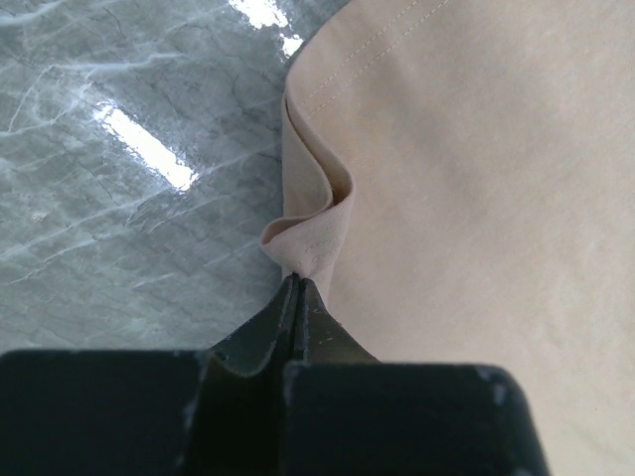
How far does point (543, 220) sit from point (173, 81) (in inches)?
7.15

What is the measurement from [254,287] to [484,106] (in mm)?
129

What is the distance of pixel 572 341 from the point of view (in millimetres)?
234

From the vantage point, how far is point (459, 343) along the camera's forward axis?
0.715ft

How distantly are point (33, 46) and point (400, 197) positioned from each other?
0.149 m

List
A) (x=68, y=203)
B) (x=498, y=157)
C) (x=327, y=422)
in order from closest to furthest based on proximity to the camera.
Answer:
1. (x=327, y=422)
2. (x=68, y=203)
3. (x=498, y=157)

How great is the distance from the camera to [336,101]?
15.5 cm

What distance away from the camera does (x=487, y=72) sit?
161 millimetres

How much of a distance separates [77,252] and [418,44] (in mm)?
163

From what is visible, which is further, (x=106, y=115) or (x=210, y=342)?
(x=210, y=342)

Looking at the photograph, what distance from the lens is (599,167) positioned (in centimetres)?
18.9

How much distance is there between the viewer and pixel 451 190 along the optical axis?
0.179 m

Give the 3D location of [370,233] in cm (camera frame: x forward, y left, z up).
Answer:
(18.1, -2.4, 0.2)

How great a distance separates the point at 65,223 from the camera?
156 millimetres

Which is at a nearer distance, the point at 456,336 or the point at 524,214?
the point at 524,214

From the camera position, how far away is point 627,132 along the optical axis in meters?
0.184

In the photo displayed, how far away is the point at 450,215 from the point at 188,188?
119mm

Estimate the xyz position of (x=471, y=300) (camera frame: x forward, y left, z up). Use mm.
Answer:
(207, -82, -34)

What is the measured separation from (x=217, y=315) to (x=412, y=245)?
0.099 metres

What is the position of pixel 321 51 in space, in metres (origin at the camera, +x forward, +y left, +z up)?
(0.147, -0.001, 0.071)

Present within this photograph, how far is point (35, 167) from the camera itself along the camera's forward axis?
0.146m

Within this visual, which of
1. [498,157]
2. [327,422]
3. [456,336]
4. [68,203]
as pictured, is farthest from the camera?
[456,336]

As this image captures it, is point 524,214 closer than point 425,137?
No
